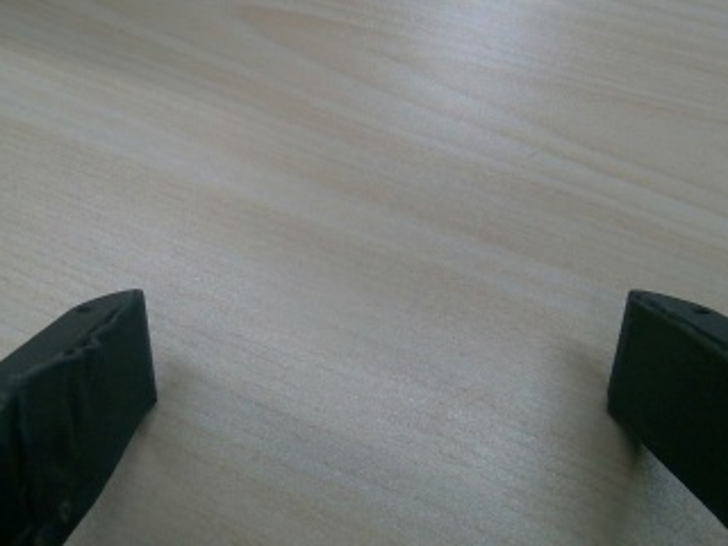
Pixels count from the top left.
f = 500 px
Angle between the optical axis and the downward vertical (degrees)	27
